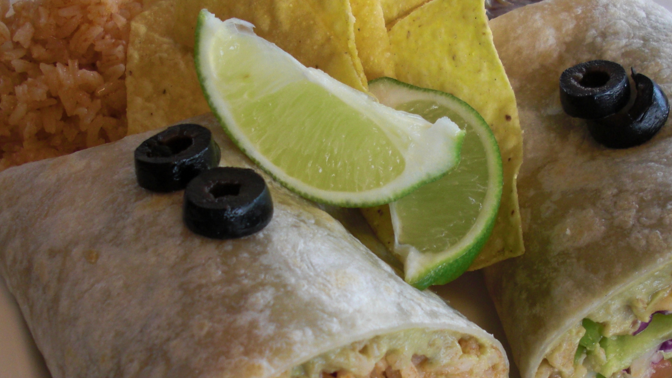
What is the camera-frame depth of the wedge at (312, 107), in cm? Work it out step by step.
Opposite edges: (196, 35), (458, 162)
Real span across the view ≈ 6.5 cm
Apparent span = √((458 − 196)² + (162 − 35)²) = 291 px
Focal length ≈ 1120 px
Distance = focal length × real span / apparent span = 1120 × 6.5 / 291 = 25.0 cm
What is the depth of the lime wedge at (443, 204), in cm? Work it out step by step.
Opposite edges: (431, 88), (422, 288)
Real span across the view ≈ 4.9 cm
Apparent span = √((431 − 422)² + (288 − 88)²) = 200 px
Distance = focal length × real span / apparent span = 1120 × 4.9 / 200 = 27.4 cm
